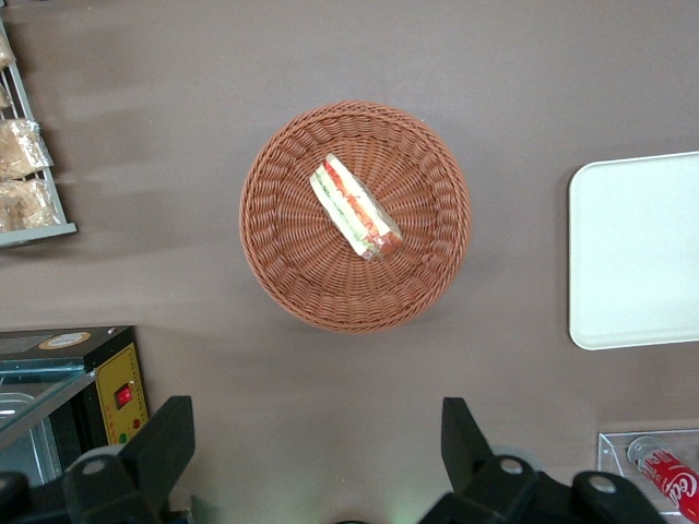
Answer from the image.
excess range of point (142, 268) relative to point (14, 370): 8.9 cm
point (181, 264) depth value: 61.4 cm
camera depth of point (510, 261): 59.5 cm
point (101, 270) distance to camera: 62.0 cm
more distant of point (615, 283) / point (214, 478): Point (214, 478)
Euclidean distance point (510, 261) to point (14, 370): 66.4 cm
